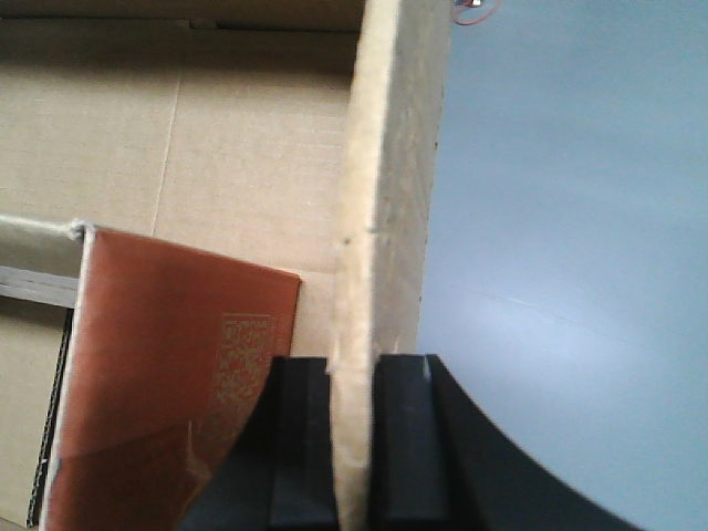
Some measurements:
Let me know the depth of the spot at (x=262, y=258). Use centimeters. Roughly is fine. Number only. 29
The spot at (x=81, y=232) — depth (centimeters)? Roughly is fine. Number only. 13
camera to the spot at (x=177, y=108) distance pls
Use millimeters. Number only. 318
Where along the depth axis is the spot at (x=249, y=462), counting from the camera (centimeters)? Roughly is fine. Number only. 8
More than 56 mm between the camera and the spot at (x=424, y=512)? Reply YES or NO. YES
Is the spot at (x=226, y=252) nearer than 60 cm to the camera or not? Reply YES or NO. YES
